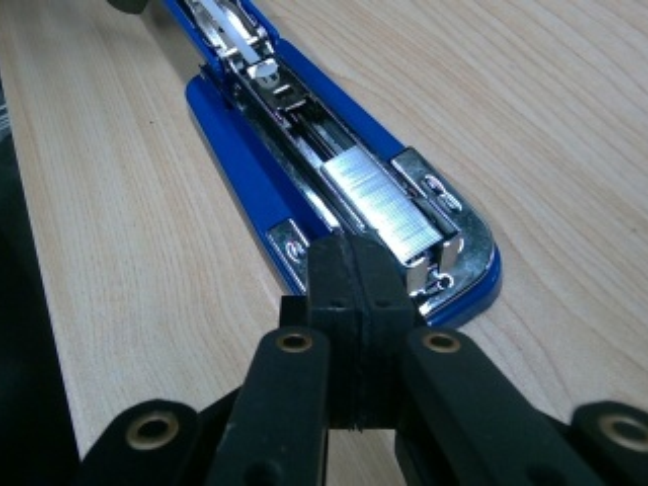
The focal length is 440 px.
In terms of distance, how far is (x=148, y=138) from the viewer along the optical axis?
0.578ft

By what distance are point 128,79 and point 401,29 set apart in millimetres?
123

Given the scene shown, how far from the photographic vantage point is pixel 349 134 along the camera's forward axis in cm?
12.4

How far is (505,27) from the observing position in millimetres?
180

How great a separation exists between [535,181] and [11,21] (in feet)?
0.896

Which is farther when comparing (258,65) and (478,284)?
(258,65)

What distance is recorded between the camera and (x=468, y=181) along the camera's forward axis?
148 mm

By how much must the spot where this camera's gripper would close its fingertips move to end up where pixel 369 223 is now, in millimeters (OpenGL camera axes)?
(7, 11, 10)

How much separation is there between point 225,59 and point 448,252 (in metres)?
0.097

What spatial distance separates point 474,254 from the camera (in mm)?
120

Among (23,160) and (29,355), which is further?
(23,160)

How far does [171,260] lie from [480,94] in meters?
0.127

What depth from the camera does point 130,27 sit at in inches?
8.42

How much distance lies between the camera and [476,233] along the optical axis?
0.400 ft

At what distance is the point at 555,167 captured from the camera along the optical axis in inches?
5.78

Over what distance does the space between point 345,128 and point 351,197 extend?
0.025 metres

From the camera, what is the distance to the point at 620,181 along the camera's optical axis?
142 mm

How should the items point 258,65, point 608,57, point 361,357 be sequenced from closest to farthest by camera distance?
1. point 361,357
2. point 258,65
3. point 608,57

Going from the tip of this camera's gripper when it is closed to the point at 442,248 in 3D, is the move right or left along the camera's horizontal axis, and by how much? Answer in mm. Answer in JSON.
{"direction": "right", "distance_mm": 24}

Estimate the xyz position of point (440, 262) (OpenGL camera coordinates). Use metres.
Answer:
(0.028, -0.005, -0.109)

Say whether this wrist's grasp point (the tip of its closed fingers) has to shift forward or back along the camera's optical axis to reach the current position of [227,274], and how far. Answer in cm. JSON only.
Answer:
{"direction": "forward", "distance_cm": 3.0}

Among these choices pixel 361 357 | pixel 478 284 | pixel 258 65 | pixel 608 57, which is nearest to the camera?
pixel 361 357

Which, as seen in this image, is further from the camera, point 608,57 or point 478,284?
point 608,57

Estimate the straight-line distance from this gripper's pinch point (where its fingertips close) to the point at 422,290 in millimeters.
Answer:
22

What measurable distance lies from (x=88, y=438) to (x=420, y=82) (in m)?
0.165

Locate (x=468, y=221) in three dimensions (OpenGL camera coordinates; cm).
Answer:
(4.0, 0.6, -12.4)

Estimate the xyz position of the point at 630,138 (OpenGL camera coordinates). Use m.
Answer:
(0.101, 0.034, -0.148)
